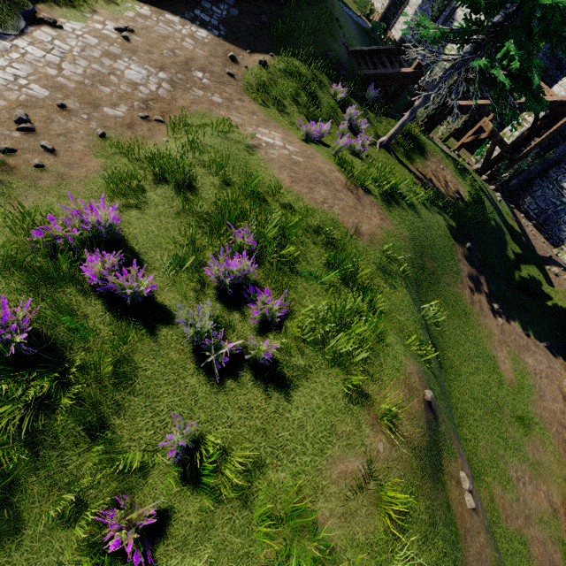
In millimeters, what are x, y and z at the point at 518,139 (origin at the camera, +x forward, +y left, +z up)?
(15555, -12954, 7899)

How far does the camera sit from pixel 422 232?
29.1 ft

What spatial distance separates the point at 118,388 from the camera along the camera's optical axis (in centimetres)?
368

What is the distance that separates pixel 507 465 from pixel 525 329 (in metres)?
5.70

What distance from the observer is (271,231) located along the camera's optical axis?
19.0 feet

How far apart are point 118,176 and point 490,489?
9879 millimetres

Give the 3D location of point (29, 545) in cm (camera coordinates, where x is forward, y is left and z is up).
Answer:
(283, 253, -262)

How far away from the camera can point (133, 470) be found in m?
3.35

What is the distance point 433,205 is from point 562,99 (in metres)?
10.6

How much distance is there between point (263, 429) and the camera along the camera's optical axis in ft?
12.1

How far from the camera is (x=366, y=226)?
7.32m

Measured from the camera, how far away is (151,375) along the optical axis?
12.6 ft

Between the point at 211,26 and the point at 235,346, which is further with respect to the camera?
the point at 211,26

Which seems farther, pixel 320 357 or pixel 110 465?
pixel 320 357

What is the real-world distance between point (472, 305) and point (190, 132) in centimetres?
999

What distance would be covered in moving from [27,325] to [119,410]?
1.54 m

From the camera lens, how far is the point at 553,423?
8.17 m

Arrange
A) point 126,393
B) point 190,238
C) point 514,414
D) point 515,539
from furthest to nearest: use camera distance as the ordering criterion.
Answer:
1. point 514,414
2. point 515,539
3. point 190,238
4. point 126,393

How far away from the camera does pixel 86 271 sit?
3.82m

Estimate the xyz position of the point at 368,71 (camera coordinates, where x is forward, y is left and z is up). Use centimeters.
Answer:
(1310, -395, 981)

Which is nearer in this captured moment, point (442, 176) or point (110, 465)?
point (110, 465)

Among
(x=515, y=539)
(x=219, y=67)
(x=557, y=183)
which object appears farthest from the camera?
(x=557, y=183)

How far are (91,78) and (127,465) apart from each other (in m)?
8.37
